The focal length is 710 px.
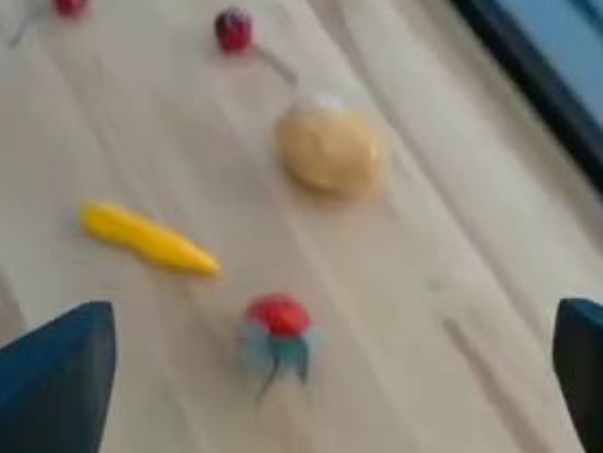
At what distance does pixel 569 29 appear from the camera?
6.329 ft

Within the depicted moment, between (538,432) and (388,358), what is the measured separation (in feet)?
0.267

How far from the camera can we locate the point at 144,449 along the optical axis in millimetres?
292

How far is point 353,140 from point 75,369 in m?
0.278

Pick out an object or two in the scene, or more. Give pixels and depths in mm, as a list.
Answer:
- strawberry (275, 321): 304 mm

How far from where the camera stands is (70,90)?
1.182 ft

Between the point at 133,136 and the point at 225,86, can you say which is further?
the point at 225,86

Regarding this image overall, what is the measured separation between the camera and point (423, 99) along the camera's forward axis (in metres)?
0.426

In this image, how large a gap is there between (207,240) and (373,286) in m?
0.086

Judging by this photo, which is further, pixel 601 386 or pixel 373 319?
pixel 373 319

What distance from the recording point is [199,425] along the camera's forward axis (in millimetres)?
303

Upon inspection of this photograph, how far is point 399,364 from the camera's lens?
342 mm

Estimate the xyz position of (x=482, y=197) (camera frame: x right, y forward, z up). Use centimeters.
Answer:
(10.2, 40.4, 1.7)

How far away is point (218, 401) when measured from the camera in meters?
0.310

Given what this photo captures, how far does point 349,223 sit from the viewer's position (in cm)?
37.1

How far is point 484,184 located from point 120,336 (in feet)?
0.726

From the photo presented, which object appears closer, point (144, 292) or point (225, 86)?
point (144, 292)

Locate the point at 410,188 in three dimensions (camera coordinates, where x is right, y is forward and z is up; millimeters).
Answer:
(60, 393, 21)
